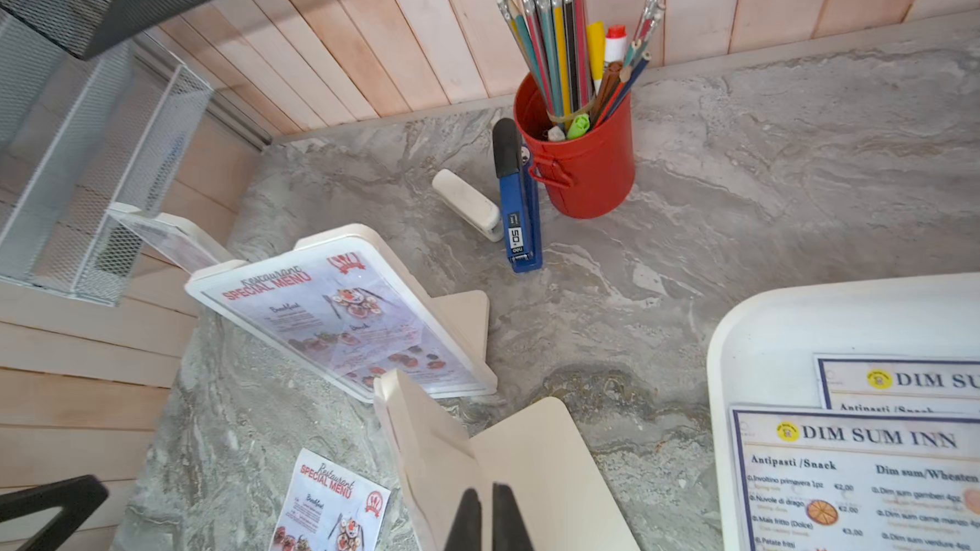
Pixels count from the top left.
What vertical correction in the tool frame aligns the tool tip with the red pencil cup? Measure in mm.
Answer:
39 up
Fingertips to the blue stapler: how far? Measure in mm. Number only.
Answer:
322
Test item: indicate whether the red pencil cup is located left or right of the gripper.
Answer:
right
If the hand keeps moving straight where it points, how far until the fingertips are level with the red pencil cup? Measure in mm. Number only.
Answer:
273
